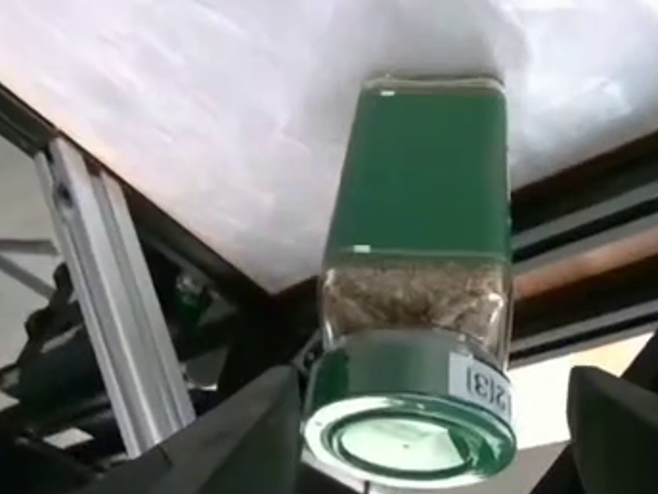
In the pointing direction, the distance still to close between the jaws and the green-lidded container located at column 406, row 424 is 8 millimetres.
